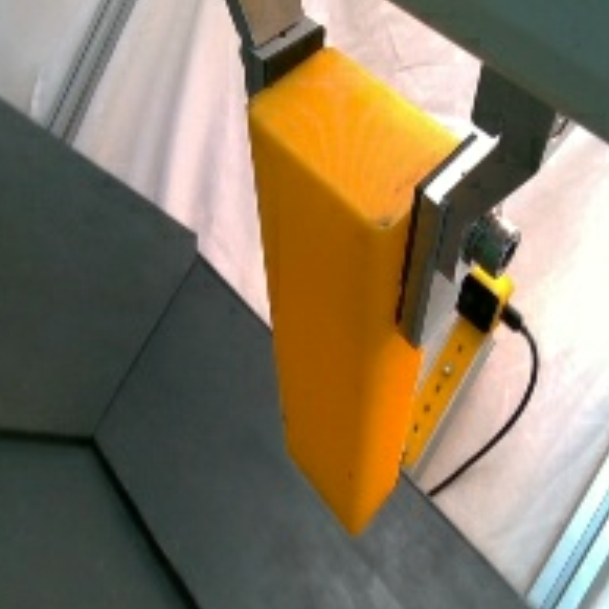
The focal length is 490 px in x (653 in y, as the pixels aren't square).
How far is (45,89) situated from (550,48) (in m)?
1.034

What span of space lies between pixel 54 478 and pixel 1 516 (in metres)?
0.065

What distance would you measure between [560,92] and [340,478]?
0.476 ft

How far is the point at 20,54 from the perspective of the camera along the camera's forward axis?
2.945 feet

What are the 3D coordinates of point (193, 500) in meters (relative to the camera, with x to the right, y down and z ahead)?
(-0.097, 0.129, 0.426)

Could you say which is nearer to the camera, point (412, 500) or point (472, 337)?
point (412, 500)

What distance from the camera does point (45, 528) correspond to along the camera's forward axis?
1.144 feet

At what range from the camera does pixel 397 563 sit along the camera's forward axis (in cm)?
40.8

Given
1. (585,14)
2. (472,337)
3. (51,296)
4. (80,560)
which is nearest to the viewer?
(585,14)

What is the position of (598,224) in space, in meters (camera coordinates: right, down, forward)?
(0.321, -0.066, 0.528)

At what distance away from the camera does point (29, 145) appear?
436 mm

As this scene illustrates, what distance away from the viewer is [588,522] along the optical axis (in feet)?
1.432

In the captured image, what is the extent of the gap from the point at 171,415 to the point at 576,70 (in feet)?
1.492

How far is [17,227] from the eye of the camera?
1.365 ft

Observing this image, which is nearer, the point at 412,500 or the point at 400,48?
the point at 412,500

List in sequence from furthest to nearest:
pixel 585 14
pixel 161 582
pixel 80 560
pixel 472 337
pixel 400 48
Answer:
pixel 400 48 > pixel 472 337 > pixel 161 582 > pixel 80 560 > pixel 585 14

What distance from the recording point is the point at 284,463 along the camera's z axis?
1.495ft

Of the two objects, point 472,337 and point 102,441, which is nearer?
point 102,441

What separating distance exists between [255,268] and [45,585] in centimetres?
45.5

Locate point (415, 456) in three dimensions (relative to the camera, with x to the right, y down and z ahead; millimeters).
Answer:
(119, 122, 517)

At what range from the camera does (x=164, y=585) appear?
0.386 metres

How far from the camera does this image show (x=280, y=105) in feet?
0.423

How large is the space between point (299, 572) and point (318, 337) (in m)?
0.292
